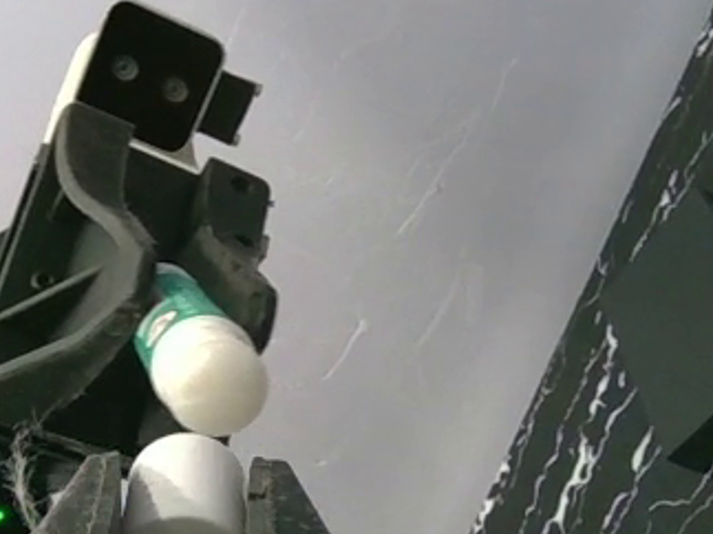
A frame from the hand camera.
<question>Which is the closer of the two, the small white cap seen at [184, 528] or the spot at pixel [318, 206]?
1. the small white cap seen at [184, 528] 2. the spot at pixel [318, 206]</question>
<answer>1</answer>
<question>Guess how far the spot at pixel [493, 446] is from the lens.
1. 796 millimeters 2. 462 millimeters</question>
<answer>1</answer>
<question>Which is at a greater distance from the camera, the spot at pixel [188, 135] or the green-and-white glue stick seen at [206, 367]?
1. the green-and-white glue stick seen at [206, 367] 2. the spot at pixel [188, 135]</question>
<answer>2</answer>
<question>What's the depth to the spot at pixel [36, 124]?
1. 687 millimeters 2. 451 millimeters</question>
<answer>1</answer>
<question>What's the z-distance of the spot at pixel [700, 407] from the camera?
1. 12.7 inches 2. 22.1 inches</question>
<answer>2</answer>
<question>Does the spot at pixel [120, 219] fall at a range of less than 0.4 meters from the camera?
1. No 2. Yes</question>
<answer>2</answer>
